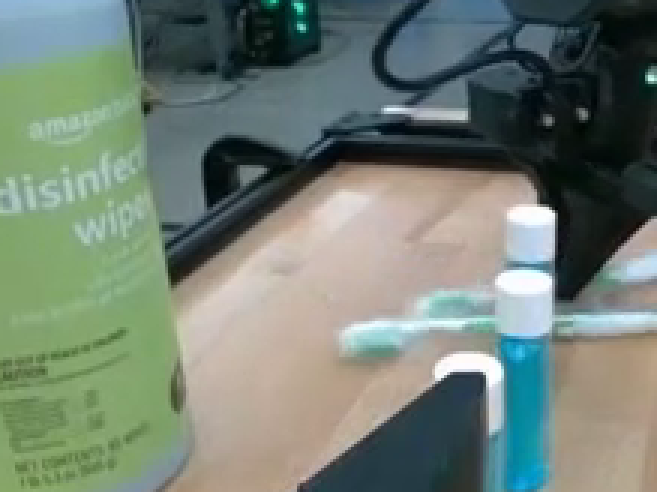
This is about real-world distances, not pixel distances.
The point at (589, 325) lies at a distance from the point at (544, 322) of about 6.4 inches.
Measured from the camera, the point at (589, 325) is 20.8 inches away.
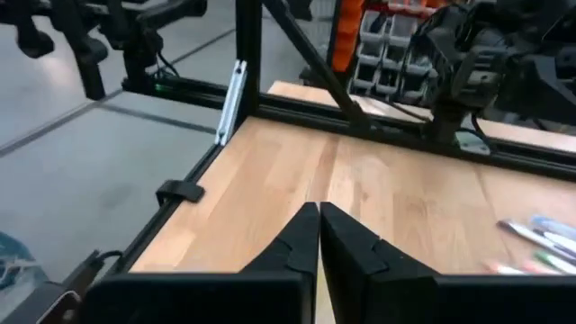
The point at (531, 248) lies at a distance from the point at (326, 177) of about 10.9 inches.
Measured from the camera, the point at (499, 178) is 18.6 inches away.
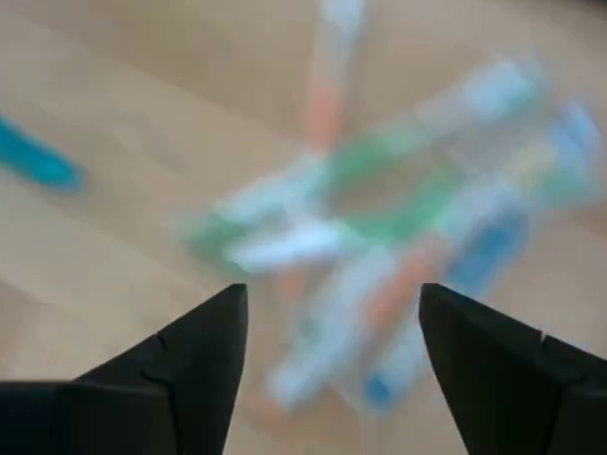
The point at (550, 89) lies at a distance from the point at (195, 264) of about 8.4 inches.
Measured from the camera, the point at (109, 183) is 8.6 inches away.
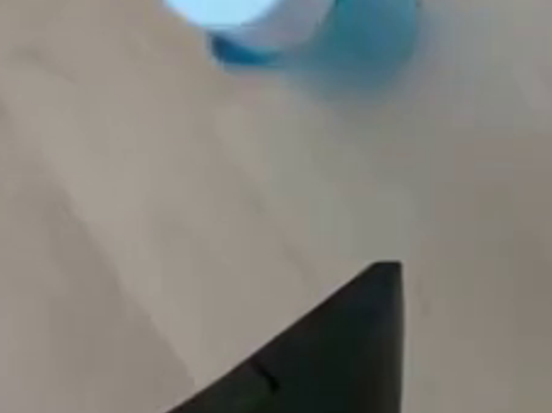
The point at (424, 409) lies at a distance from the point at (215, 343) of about 2.4 inches.
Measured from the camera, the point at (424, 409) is 8.3 inches away.
